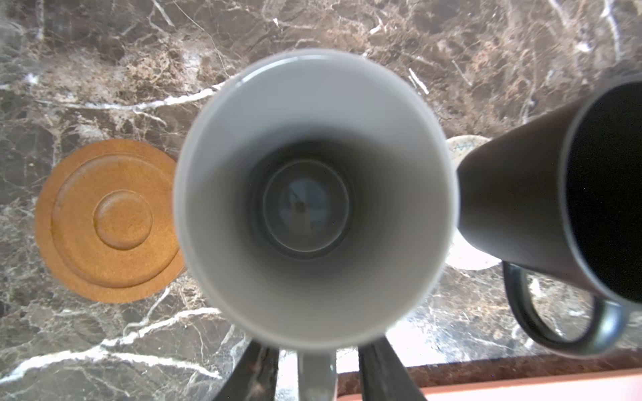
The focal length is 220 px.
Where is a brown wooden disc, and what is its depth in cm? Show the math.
Pixel: (105, 236)
Edge pixels: (100, 142), (113, 302)
Apparent size = sqrt((113 - 100)^2 + (302 - 142)^2) = 161 px
Actual size ≈ 10.7 cm
Depth = focal length * actual size / apparent size = 220 * 10.7 / 161 = 14.6 cm
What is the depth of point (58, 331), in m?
0.16
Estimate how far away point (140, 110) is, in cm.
17.4
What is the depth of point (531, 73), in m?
0.21
